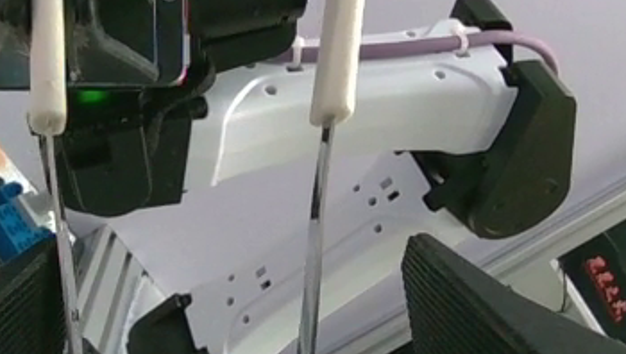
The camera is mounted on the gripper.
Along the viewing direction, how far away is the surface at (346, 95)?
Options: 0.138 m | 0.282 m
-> 0.138 m
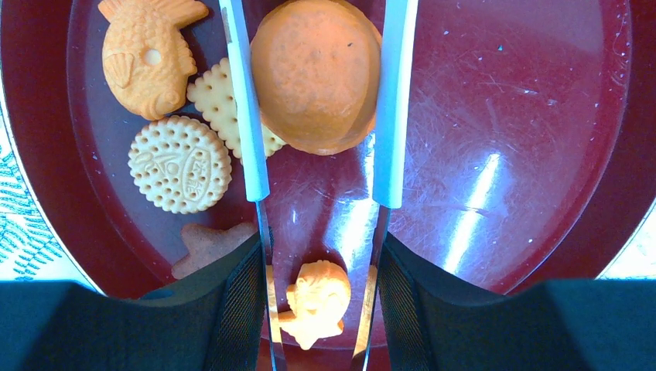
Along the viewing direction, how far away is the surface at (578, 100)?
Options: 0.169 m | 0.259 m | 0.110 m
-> 0.169 m
